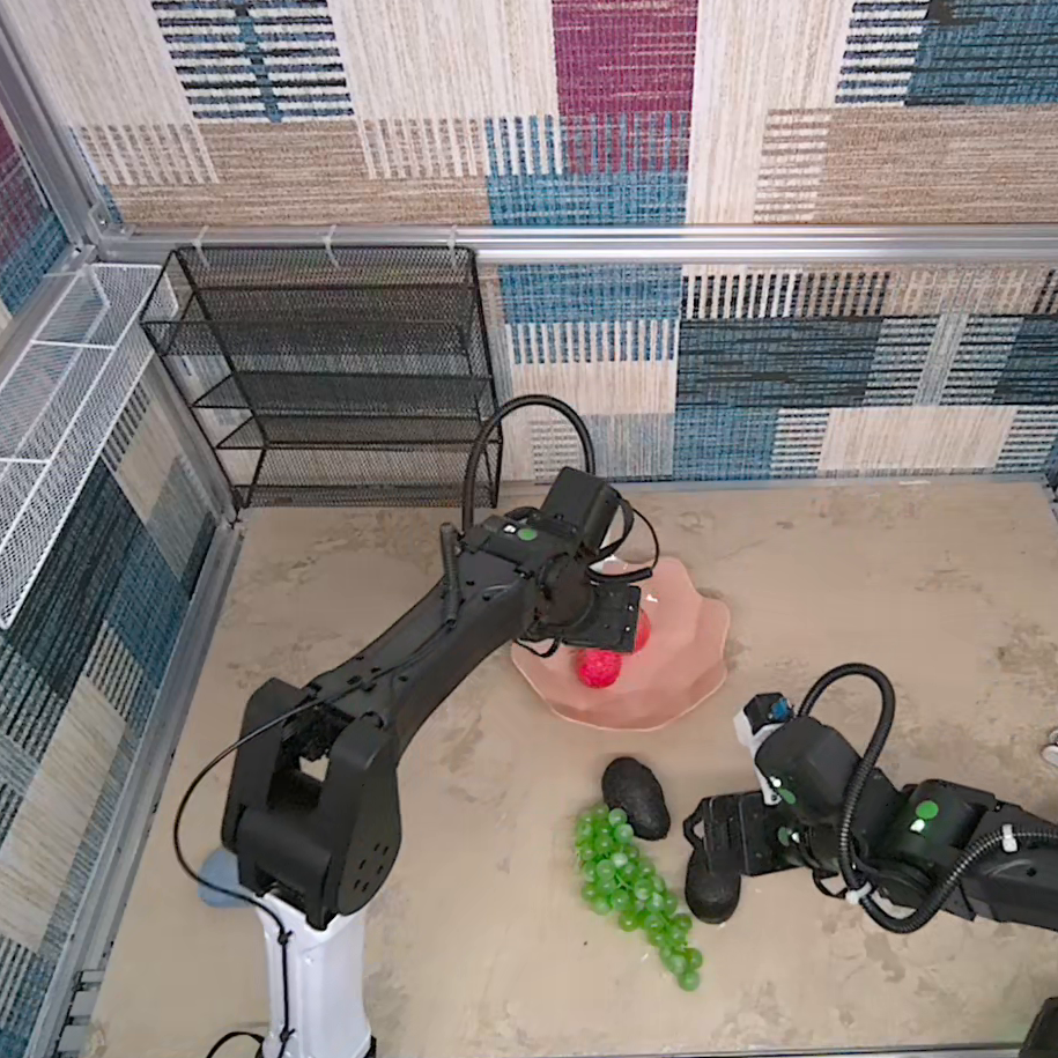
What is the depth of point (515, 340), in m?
1.095
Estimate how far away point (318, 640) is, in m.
1.078
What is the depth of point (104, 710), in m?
0.970
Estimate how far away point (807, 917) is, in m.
0.861
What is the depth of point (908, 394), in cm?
117.4
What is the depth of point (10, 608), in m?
0.680
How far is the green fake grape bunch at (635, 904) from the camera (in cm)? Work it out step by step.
Opposite edges: (580, 816), (690, 993)
True span ≈ 18.9 cm
Span in the image = √((690 − 580)² + (993 − 816)²) = 208 px
Focal length ≈ 880 px
Distance = focal length × true span / span in the image = 880 × 18.9 / 208 = 80.0 cm
